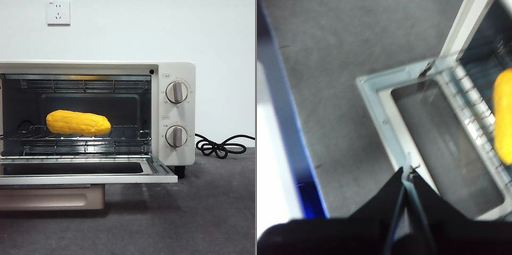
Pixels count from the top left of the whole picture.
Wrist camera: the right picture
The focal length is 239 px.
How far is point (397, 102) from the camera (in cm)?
40.7
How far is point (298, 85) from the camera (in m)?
0.389
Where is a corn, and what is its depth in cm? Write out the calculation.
Location: (510, 114)
Opposite edges: (508, 165), (510, 68)
Span in the image = sqrt((510 - 508)**2 + (165 - 68)**2) = 97 px
Physical span ~ 13.1 cm
Depth = focal length * physical span / span in the image = 239 * 13.1 / 97 = 32.3 cm
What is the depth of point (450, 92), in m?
0.401
